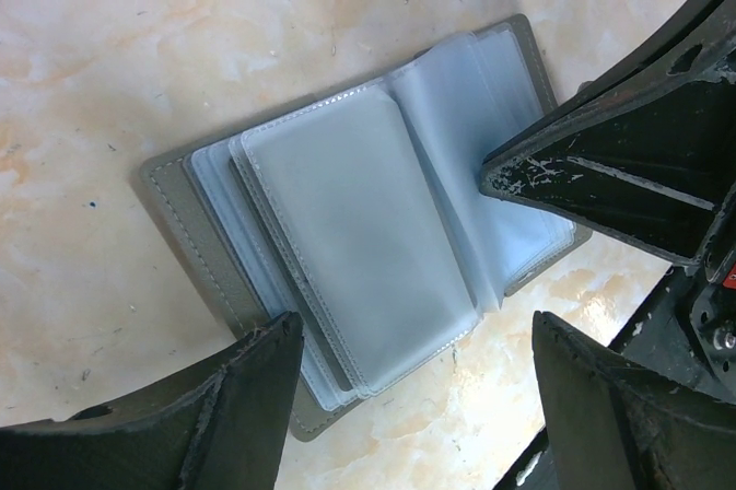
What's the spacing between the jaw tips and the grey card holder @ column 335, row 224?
0.041 m, roughly.
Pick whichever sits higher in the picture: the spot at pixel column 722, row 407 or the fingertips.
In the picture, the fingertips appear higher than the spot at pixel column 722, row 407.
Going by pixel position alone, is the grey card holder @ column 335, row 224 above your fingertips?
Yes.
